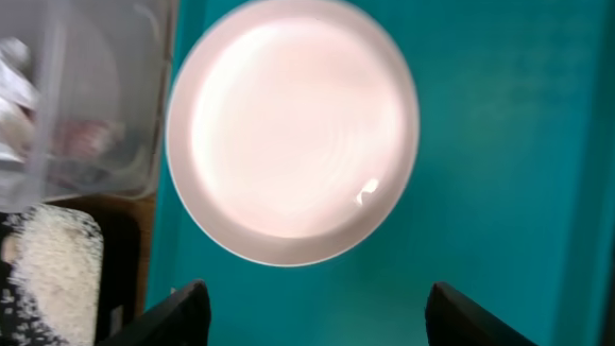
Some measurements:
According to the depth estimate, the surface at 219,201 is 267 mm from the camera.
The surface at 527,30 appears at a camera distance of 204 mm.
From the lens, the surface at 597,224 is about 183 mm away.
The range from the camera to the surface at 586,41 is 193 mm.
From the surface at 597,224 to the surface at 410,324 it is 124 mm.
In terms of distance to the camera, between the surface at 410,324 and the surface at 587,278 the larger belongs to the surface at 410,324.
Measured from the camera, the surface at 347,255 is 240 mm away.
